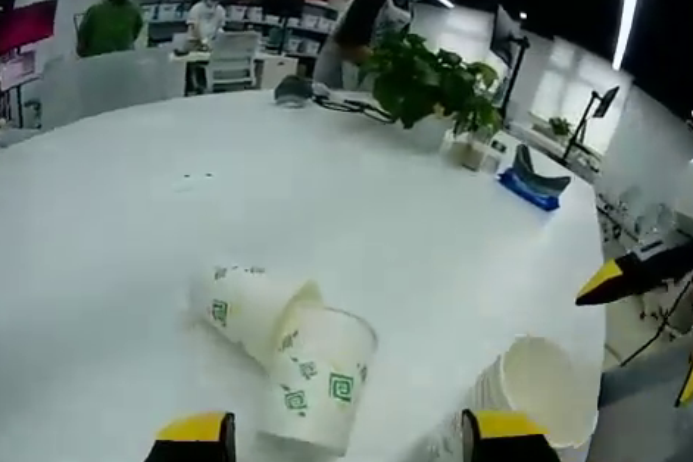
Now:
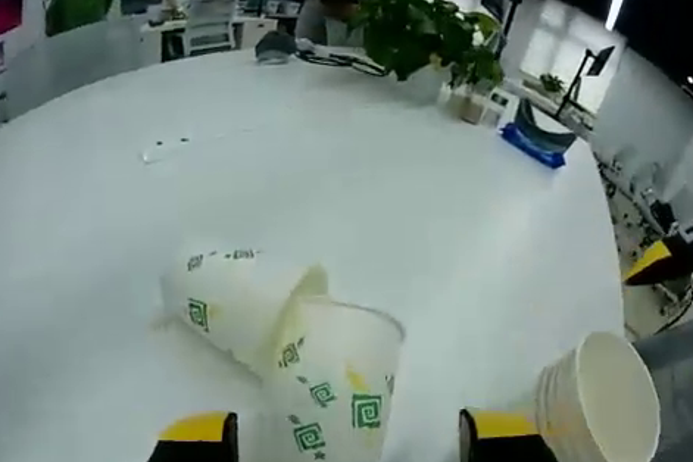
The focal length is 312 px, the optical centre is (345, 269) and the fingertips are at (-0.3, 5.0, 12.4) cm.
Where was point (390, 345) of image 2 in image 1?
[364, 342]
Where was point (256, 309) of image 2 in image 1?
[264, 311]
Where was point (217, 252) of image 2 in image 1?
[237, 266]
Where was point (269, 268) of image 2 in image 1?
[275, 280]
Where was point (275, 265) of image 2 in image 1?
[280, 278]
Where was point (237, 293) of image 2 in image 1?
[251, 298]
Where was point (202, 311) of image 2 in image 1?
[223, 309]
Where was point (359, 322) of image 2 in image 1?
[341, 324]
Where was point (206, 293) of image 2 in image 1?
[228, 296]
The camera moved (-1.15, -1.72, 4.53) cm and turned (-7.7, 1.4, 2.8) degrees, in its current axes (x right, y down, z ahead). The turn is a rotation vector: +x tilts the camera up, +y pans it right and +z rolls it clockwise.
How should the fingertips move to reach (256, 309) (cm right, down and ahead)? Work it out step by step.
In image 1: (264, 311)
Lens distortion: small
Without the rotation = (264, 311) rotated by (7.7, -1.4, -2.8) degrees = (258, 273)
Disparity in y = 273 - 309 = -36 px
Pixels from centre = 273 - 269 = 4 px
Depth = (focal length * move down - pixels from centre * move ahead) / disparity = (312 * (-1.72) - 4 * 4.53) / (-36) = (-536.64 - 18.12) / (-36) = -554.76 / (-36) = 15.4 cm
Right of the camera ≈ -4.6 cm
Down from the camera ≈ 2.0 cm
Offset = (right, down, depth) - fingertips = (-4.6, 2.0, 15.4) - (-0.3, 5.0, 12.4) = (-4.3, -3.0, 3.0) cm
If I closed now, would that point be between the fingertips? no
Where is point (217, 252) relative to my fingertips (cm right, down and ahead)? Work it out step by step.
In image 1: (237, 266)
Lens distortion: too large to triangulate
Depth by eye ≈ 17.0 cm
Right of the camera ≈ -7.5 cm
Down from the camera ≈ -1.0 cm
Offset = (right, down, depth) - fingertips = (-7.5, -1.0, 17.0) - (-0.3, 5.0, 12.4) = (-7.2, -6.0, 4.6) cm
If I closed now, would that point be between the fingertips? no
